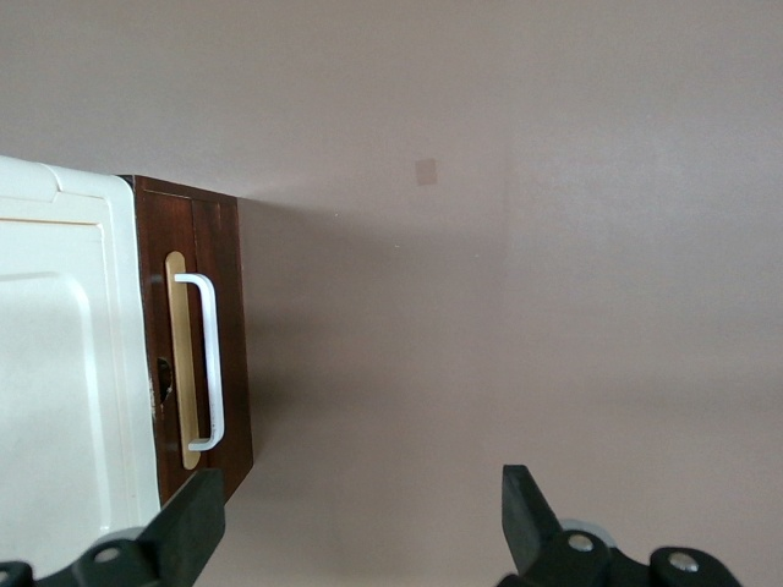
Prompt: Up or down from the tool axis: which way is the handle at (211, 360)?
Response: down

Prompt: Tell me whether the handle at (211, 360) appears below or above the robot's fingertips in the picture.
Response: above

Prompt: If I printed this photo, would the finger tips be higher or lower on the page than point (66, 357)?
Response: lower

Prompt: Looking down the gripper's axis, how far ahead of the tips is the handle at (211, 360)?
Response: 11.0 in

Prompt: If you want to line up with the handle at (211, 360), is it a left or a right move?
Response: left

